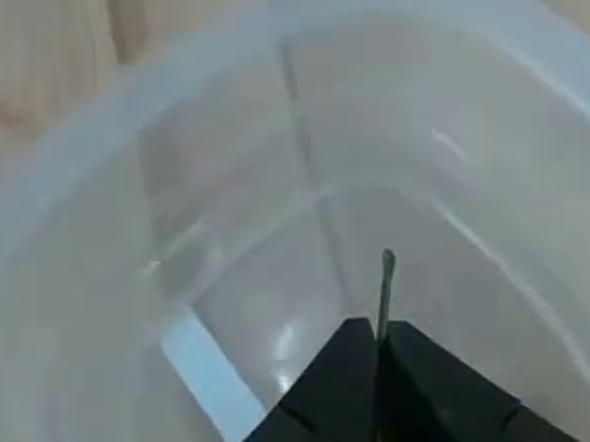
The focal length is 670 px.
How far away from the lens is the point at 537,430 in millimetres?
67

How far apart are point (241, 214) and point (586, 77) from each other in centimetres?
9.8

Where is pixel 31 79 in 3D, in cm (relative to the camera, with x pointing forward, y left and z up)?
(19.3, 7.4, 4.0)

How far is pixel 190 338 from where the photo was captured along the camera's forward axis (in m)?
0.174

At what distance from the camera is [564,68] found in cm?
17.5

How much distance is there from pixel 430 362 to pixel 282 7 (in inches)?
5.10

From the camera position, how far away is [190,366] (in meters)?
0.173

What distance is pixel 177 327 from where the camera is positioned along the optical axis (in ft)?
0.575

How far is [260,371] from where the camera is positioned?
17.1 cm

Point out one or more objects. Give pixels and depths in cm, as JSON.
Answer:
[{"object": "thin stem", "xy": [387, 278], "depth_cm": 16.9}]

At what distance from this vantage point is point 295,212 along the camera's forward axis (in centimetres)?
17.7

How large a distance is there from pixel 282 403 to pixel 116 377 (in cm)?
11.0

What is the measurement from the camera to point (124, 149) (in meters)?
0.186

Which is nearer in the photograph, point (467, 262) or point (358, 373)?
point (358, 373)

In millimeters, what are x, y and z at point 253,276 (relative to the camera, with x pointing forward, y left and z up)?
(175, 10, -14)

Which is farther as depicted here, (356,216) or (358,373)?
(356,216)

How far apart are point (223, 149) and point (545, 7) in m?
0.095

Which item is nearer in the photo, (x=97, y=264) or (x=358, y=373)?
(x=358, y=373)
